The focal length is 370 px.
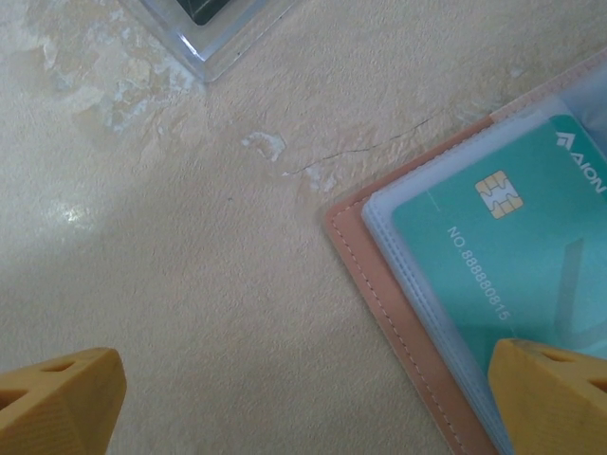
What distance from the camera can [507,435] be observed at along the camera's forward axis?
94 mm

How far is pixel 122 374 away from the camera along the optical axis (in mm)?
96

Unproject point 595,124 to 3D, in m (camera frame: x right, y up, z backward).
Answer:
(0.080, 0.027, -0.099)

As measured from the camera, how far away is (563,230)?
0.313 feet

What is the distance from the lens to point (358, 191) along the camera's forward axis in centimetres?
11.8

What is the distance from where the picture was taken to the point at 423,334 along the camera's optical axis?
0.106 meters

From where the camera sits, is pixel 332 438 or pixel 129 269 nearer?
pixel 332 438

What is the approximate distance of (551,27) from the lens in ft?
0.380

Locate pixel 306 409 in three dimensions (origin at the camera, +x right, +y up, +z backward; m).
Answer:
(0.002, -0.055, -0.111)

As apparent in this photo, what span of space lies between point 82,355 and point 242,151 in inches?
3.02

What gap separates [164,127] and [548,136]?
0.402 ft

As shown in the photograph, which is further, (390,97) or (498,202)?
(390,97)

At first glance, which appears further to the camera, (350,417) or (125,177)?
(125,177)

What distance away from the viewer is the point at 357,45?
12.7 cm

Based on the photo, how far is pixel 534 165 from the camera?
3.84 inches

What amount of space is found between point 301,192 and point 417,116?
4.5 cm

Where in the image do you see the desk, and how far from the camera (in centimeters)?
(190, 237), 12.6 centimeters

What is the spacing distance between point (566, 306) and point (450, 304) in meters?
0.029
